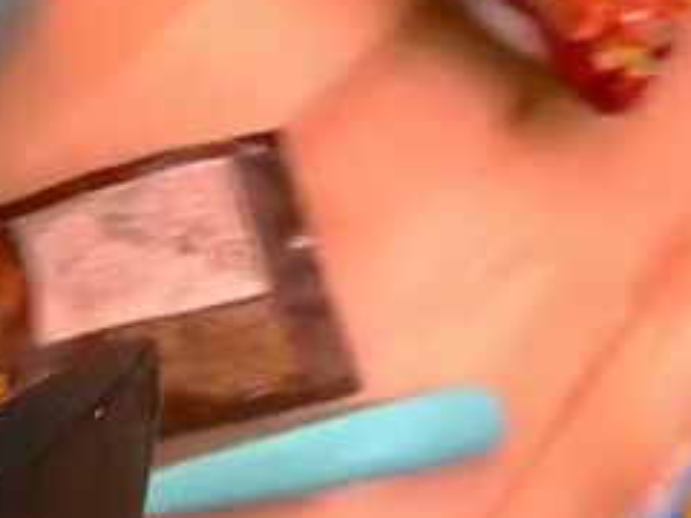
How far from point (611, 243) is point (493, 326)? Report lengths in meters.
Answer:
~0.049 meters.
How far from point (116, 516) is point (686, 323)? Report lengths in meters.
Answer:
~0.237 meters.
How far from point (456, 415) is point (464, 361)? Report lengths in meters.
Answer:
~0.021 meters.
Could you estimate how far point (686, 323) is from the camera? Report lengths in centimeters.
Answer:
~29.3 centimeters.
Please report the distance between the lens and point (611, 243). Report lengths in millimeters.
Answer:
~291 millimeters.
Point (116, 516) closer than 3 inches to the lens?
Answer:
Nope.
